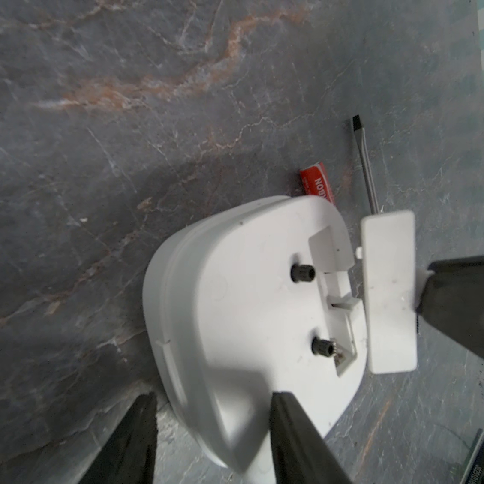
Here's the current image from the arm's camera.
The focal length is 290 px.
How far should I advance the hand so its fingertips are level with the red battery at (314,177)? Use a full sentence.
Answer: Moving straight along its axis, the tool tip reaches the level of the red battery at (314,177) after 9.9 cm.
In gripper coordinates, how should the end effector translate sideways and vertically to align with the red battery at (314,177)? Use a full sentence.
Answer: Aligning the claw with the red battery at (314,177) in the gripper's own frame takes 6.0 cm to the right and 4.9 cm up.
